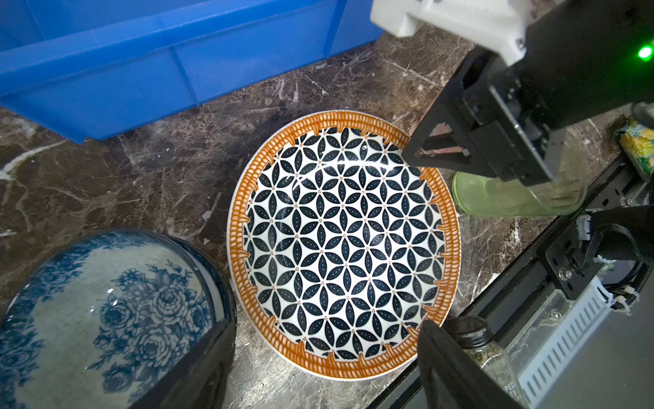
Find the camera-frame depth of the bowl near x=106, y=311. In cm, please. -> 15.5 cm
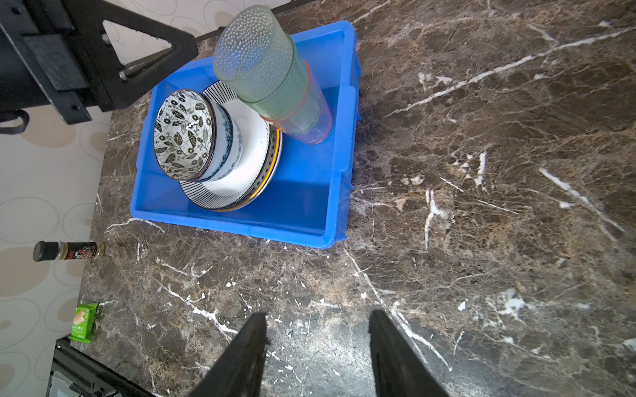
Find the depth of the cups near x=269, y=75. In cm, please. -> 20.4 cm
